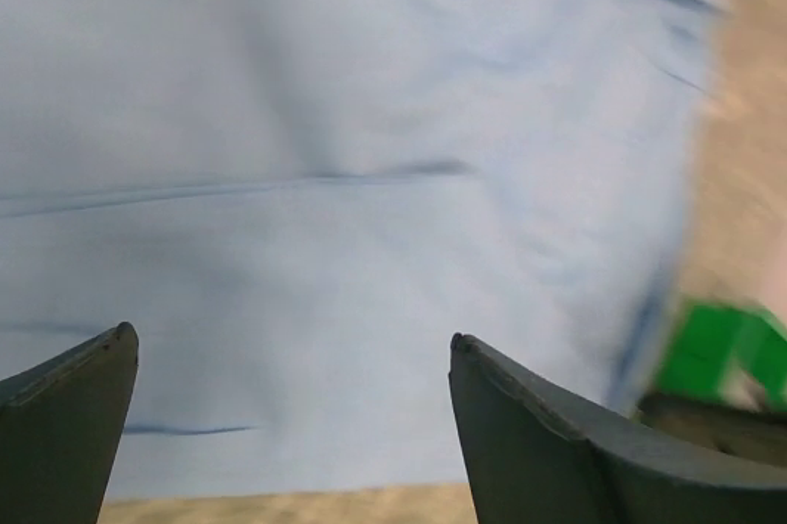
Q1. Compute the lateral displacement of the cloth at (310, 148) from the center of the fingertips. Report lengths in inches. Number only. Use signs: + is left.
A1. -0.1

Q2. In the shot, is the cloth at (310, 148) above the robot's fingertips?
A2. yes

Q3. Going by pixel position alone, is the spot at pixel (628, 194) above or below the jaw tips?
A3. above

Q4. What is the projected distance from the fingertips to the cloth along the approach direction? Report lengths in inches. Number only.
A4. 4.9

